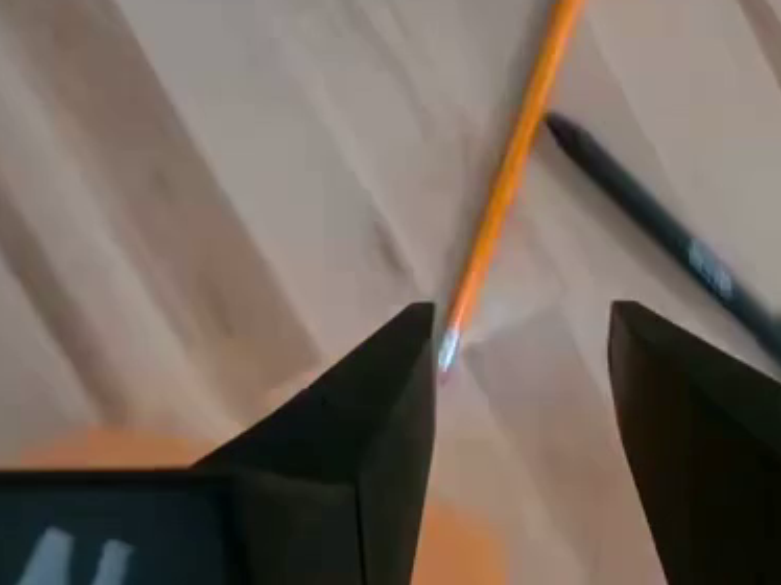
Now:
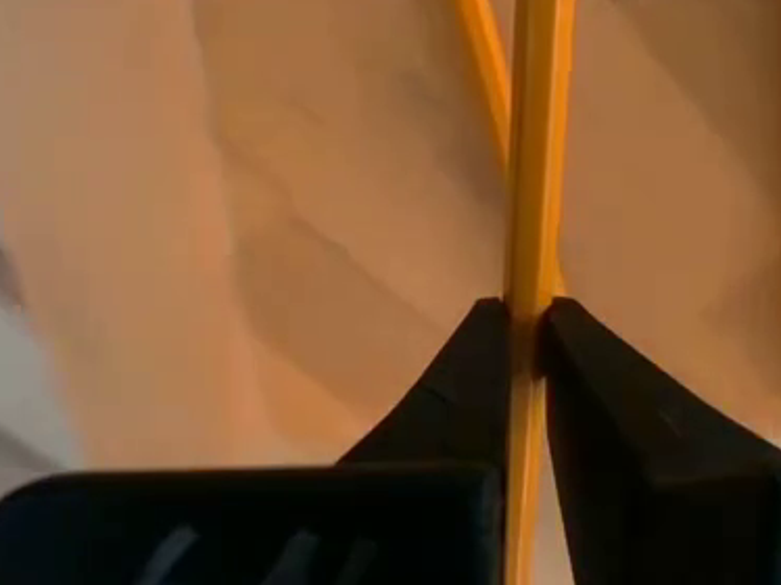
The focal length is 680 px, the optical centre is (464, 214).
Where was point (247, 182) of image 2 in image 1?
out of view
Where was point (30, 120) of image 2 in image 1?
out of view
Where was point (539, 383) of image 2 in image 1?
on the gripper
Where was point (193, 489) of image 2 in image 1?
on the gripper
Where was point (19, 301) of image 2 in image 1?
out of view
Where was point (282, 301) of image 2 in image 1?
out of view
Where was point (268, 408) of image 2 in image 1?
out of view
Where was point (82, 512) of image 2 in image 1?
on the gripper
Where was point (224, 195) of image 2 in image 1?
out of view
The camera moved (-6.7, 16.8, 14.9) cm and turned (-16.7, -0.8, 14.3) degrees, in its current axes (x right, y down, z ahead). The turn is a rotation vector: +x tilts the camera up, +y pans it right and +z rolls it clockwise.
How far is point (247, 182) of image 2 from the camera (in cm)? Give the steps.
Match in image 1: out of view, so can't triangulate
Estimated depth ≈ 17.4 cm
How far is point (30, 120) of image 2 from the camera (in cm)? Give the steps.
Match in image 1: out of view, so can't triangulate
Estimated depth ≈ 16.7 cm
